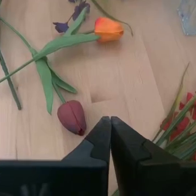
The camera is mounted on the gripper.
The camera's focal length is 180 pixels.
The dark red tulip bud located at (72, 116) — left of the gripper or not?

yes

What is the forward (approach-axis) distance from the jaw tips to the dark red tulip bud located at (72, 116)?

9.1cm

